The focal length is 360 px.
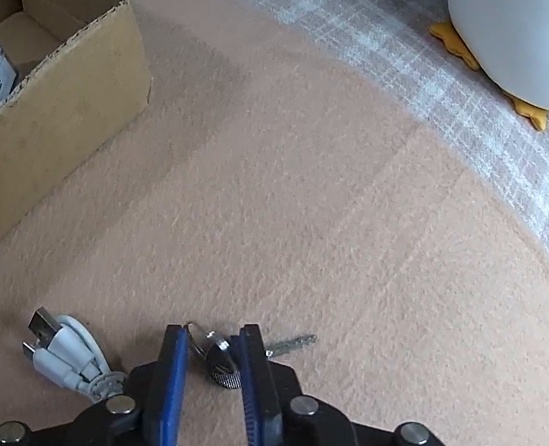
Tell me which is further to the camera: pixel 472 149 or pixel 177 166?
pixel 472 149

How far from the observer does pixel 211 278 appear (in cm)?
13.9

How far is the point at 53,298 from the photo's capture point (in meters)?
0.13

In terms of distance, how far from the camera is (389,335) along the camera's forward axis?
140 millimetres

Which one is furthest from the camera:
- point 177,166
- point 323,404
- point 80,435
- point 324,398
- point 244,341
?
point 177,166

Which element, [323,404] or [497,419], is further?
[497,419]

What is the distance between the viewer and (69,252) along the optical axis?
0.439 feet

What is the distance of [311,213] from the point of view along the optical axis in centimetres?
15.4

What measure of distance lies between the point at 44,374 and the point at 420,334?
6.26 inches

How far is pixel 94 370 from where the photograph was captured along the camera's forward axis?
0.11 metres

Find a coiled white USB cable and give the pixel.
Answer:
[70,352]

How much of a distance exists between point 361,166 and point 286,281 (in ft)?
0.21

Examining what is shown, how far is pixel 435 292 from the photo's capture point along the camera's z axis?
14.9cm

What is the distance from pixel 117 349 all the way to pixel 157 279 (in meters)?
0.03

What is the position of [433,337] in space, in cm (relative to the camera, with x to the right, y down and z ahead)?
(7.2, 4.8, 14.2)

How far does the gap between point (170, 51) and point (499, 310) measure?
0.22 meters

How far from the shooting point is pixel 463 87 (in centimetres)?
20.1

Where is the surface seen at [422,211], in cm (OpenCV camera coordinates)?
(7.1, -0.6, 16.2)
